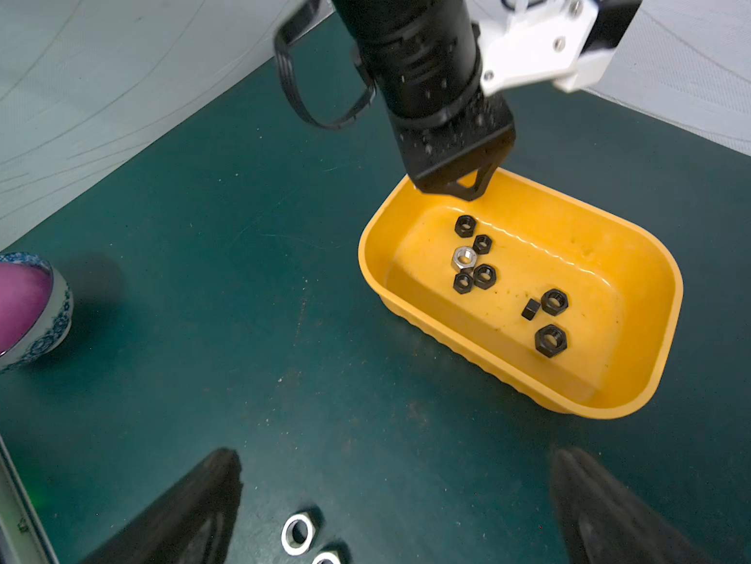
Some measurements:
(1) which way should the gripper go, right or left, to give the shallow yellow box @ [562, 245] more room?
Solution: Left.
(2) left or right: gripper position relative to the black nut @ [549, 337] in the image?
Solution: Left.
(3) which direction should the gripper slide sideways so it gets farther from the silver nut @ [465, 255]?
Solution: Left.
(4) Does moving the gripper forward 100 mm result in the fingertips stopping short of the silver nut @ [465, 255]?
Solution: Yes.
(5) For moving the black nut @ [549, 337] to the shallow yellow box @ [562, 245], state the direction in the image: up or down.
Solution: Up.
(6) Moving the gripper 200 mm ahead, are its fingertips left short of the shallow yellow box @ [562, 245]?
Solution: Yes.
